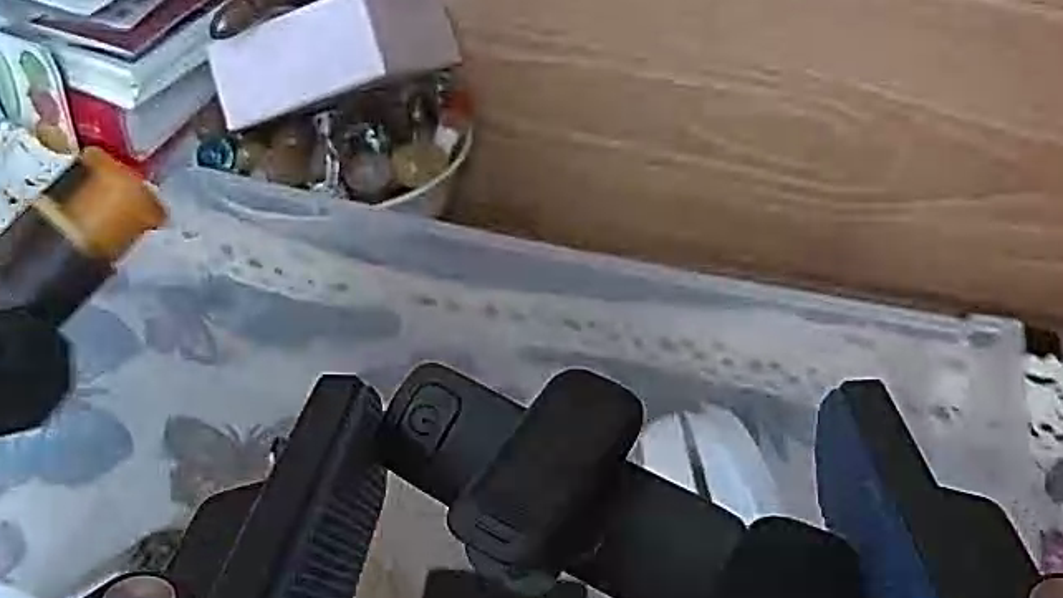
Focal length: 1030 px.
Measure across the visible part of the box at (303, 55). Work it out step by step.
True span ≈ 9.3 cm
Edge pixels: (215, 83), (446, 12)
Apparent span = √((446 - 215)² + (83 - 12)²) = 242 px
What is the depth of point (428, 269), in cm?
33.3
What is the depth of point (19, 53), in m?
0.337
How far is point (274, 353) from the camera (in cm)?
33.8
